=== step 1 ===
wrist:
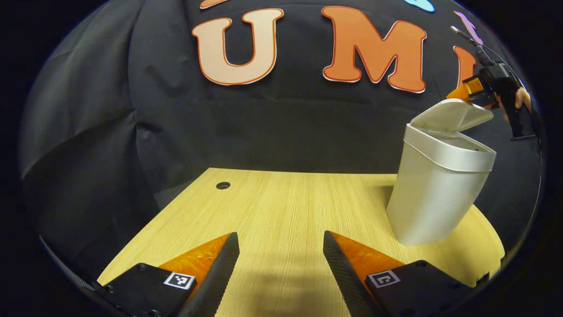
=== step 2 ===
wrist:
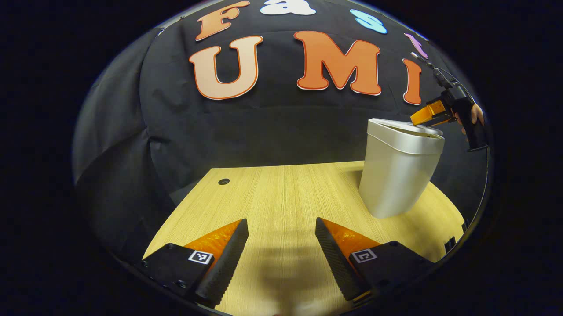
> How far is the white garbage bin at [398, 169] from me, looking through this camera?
Around 24 centimetres
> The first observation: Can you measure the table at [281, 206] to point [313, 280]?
Around 26 centimetres
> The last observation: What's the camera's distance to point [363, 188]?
Around 42 centimetres
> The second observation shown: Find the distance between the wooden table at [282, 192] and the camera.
Around 49 centimetres
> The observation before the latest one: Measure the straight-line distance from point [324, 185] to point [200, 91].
Around 56 centimetres
